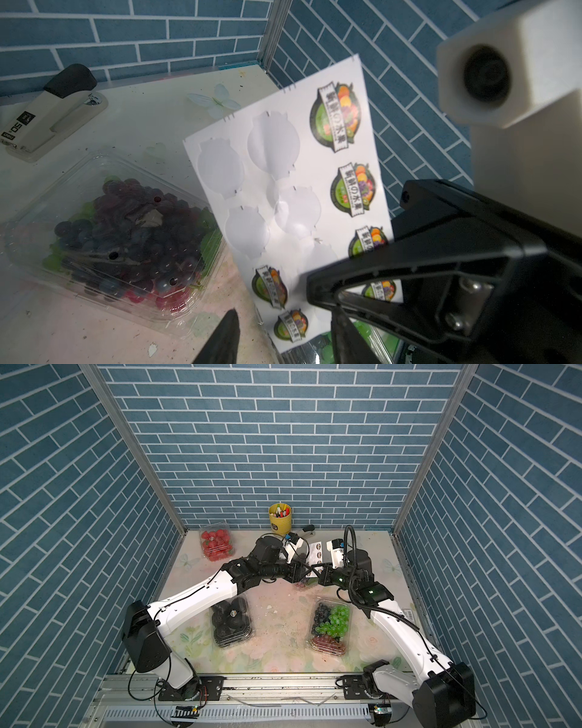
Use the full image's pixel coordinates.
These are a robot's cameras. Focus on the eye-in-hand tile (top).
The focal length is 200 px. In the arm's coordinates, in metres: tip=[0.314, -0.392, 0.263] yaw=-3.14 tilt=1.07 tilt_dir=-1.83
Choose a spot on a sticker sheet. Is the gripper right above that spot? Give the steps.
Sticker sheet: pixel (283, 176)
Going straight down, the gripper lands at: (271, 312)
Gap right in the image: about -0.015 m, ignoring height (the point only appears right of the landing spot because of the viewpoint)
Gap up in the image: about 0.046 m
Image right, in the arm's axes = (cos(yaw), sin(yaw)) = (cos(-3.14), sin(-3.14)) = (-1.000, -0.002)
Image up, in the arm's axes = (-sin(yaw), cos(yaw)) = (0.002, -1.000)
Move = gap right * image right + gap up * image up = -0.015 * (-1.000, -0.002) + 0.046 * (0.002, -1.000) = (0.015, -0.046) m
Target = tip + move = (0.314, -0.392) + (0.015, -0.046) = (0.329, -0.438) m
Length of the move = sqrt(0.015^2 + (-0.046)^2) = 0.048 m
Lined up (within 0.02 m)? 0.048 >= 0.02, so no
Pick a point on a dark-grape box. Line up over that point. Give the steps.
Dark-grape box: pixel (126, 220)
Going straight down, the gripper lands at: (271, 312)
Gap right in the image: about -0.119 m
Gap up in the image: about 0.091 m
Image right, in the arm's axes = (cos(yaw), sin(yaw)) = (cos(-3.14), sin(-3.14)) = (-1.000, -0.002)
Image up, in the arm's axes = (-sin(yaw), cos(yaw)) = (0.002, -1.000)
Move = gap right * image right + gap up * image up = -0.119 * (-1.000, -0.002) + 0.091 * (0.002, -1.000) = (0.119, -0.091) m
Target = tip + move = (0.314, -0.392) + (0.119, -0.091) = (0.433, -0.483) m
Length of the move = sqrt(0.119^2 + (-0.091)^2) = 0.150 m
Lined up before the move (within 0.02 m)? 0.150 >= 0.02, so no
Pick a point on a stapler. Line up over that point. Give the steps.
Stapler: pixel (53, 110)
Going straight down, the gripper lands at: (271, 312)
Gap right in the image: about -0.261 m
Gap up in the image: about 0.241 m
Image right, in the arm's axes = (cos(yaw), sin(yaw)) = (cos(-3.14), sin(-3.14)) = (-1.000, -0.002)
Image up, in the arm's axes = (-sin(yaw), cos(yaw)) = (0.002, -1.000)
Move = gap right * image right + gap up * image up = -0.261 * (-1.000, -0.002) + 0.241 * (0.002, -1.000) = (0.261, -0.240) m
Target = tip + move = (0.314, -0.392) + (0.261, -0.240) = (0.575, -0.632) m
Length of the move = sqrt(0.261^2 + (-0.240)^2) = 0.355 m
Lined up before the move (within 0.02 m)? 0.355 >= 0.02, so no
